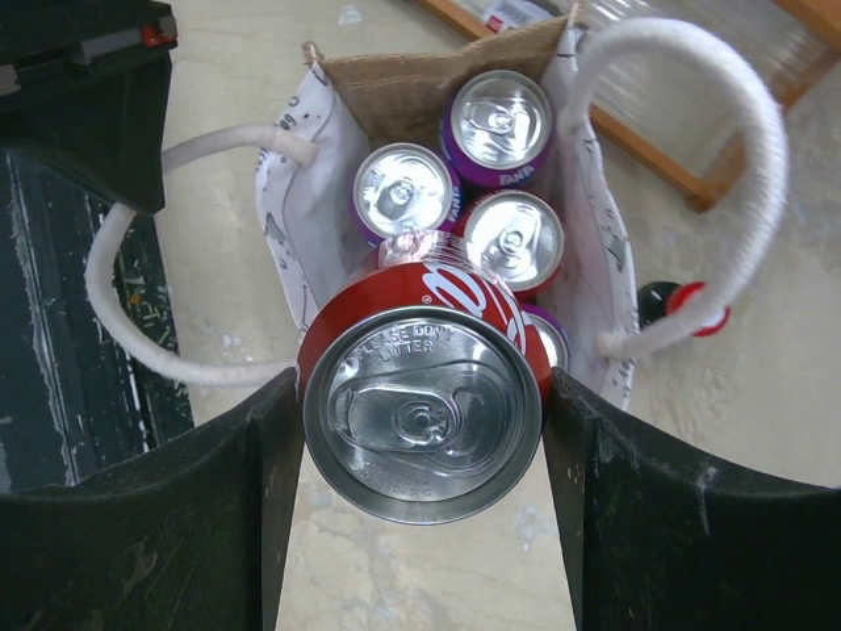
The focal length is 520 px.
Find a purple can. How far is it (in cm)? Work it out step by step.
Position in the image: (497, 118)
Edge pixels: (496, 70), (496, 187)
Apparent size = 187 − 70 = 117 px
Physical size ≈ 6.0 cm
Distance from the camera = focal length × physical size ÷ apparent size = 520 × 6.0 ÷ 117 = 26.7 cm
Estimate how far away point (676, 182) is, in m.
0.368
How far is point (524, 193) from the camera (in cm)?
28.1
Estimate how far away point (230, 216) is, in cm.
39.9
